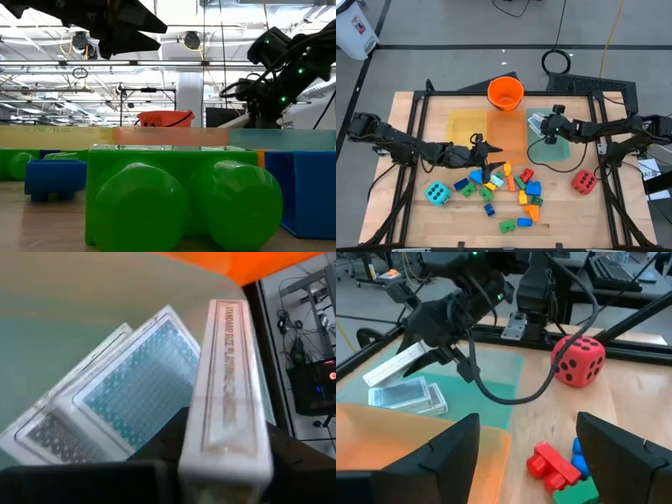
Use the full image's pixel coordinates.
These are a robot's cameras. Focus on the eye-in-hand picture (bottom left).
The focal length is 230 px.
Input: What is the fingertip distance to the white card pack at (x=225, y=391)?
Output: About 0.037 metres from the white card pack at (x=225, y=391).
